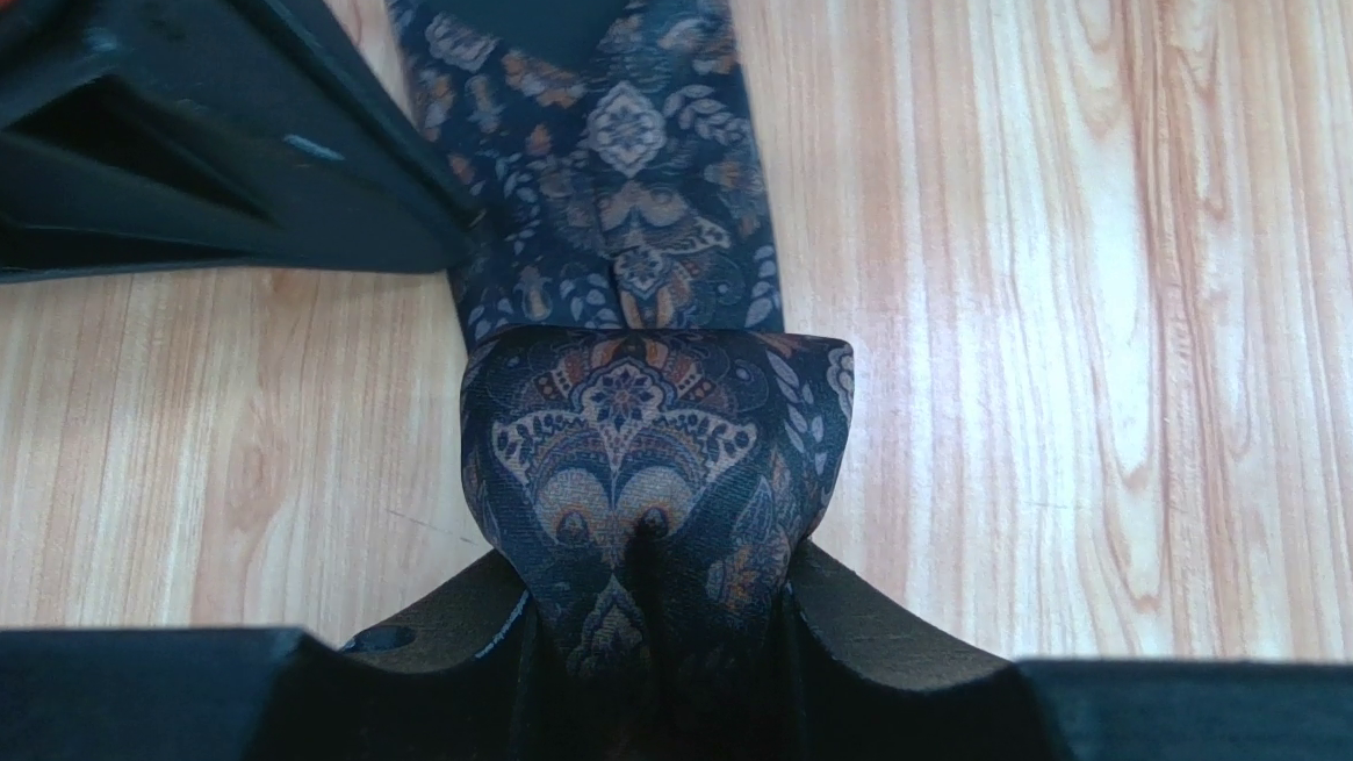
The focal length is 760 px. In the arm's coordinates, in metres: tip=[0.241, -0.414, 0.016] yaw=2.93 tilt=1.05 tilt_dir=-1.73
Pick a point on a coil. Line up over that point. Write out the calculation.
Coil: at (648, 451)
Where the gripper would land: (663, 502)
Offset right in the image ≈ 0.003 m
Offset up in the image ≈ 0.005 m
Image right, in the arm's axes = (cos(yaw), sin(yaw)) = (cos(2.93), sin(2.93)) = (-0.978, 0.210)
Image up, in the arm's axes = (-sin(yaw), cos(yaw)) = (-0.210, -0.978)
Move = offset right * image right + offset up * image up = 0.003 * (-0.978, 0.210) + 0.005 * (-0.210, -0.978) = (-0.004, -0.004) m
Target = tip + move = (0.241, -0.414) + (-0.004, -0.004) = (0.237, -0.418) m
Length of the move = sqrt((-0.004)^2 + (-0.004)^2) = 0.006 m
Lined up to begin with (within 0.02 m)? 0.006 < 0.02, so yes
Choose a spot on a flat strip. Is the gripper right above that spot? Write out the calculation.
Flat strip: at (611, 155)
Where the gripper would land: (663, 502)
Offset right in the image ≈ -0.012 m
Offset up in the image ≈ 0.074 m
Image right, in the arm's axes = (cos(yaw), sin(yaw)) = (cos(2.93), sin(2.93)) = (-0.978, 0.210)
Image up, in the arm's axes = (-sin(yaw), cos(yaw)) = (-0.210, -0.978)
Move = offset right * image right + offset up * image up = -0.012 * (-0.978, 0.210) + 0.074 * (-0.210, -0.978) = (-0.004, -0.075) m
Target = tip + move = (0.241, -0.414) + (-0.004, -0.075) = (0.237, -0.489) m
Length of the move = sqrt((-0.004)^2 + (-0.075)^2) = 0.075 m
Lined up (within 0.02 m)? 0.075 >= 0.02, so no
